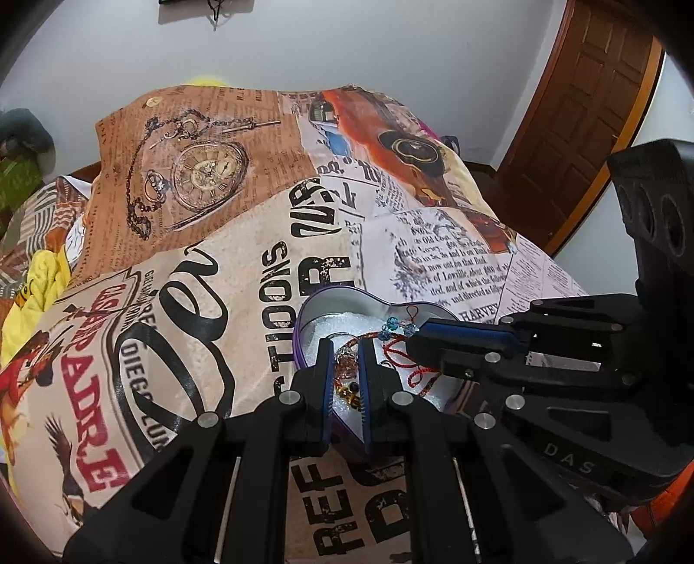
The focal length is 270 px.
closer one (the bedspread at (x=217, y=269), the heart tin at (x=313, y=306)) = heart tin
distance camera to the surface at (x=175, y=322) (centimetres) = 15.5
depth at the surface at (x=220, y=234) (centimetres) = 21.7
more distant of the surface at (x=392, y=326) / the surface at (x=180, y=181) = surface at (x=180, y=181)
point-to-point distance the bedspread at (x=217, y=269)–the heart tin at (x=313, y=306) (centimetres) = 10.4
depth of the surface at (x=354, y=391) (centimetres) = 12.3
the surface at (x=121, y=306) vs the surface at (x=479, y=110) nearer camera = surface at (x=121, y=306)
